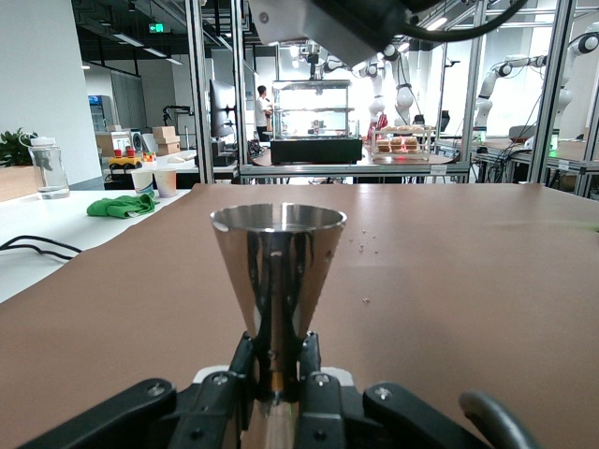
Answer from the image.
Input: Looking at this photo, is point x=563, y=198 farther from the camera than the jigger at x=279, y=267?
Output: yep
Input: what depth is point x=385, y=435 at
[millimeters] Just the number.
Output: 103
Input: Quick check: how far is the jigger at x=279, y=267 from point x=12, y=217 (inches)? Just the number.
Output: 44.8
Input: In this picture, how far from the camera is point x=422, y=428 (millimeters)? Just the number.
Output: 96
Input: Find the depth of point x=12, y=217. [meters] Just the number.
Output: 0.955
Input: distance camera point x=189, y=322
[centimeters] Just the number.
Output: 41.9
